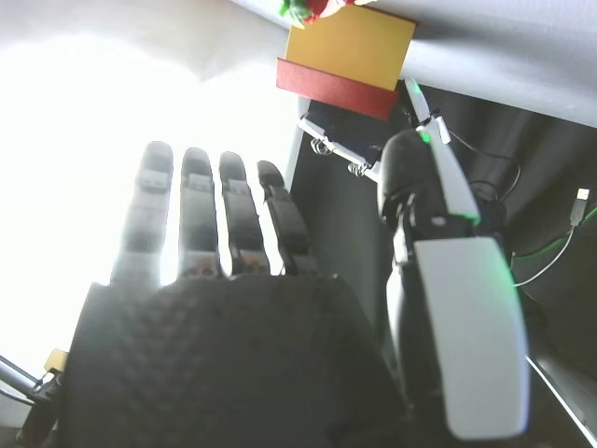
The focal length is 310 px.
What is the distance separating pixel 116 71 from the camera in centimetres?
51.3

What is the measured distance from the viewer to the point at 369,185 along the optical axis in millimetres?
1065

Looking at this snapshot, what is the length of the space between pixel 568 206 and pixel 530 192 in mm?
106

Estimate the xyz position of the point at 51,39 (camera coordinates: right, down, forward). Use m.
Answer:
(-0.373, -0.301, 0.432)

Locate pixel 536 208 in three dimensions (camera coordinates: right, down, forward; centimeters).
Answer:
(69.4, -11.4, 92.6)

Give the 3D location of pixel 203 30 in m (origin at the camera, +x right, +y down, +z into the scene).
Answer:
(-0.200, -0.413, 0.583)

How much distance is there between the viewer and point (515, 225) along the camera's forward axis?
0.97m

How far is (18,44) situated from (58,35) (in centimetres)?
5.4

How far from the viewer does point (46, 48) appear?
0.43 m

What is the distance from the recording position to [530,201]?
93.0 centimetres

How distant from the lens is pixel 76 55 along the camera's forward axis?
463 mm

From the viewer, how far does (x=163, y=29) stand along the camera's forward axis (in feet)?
1.75

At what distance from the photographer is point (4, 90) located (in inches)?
16.65

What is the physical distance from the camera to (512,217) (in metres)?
0.97
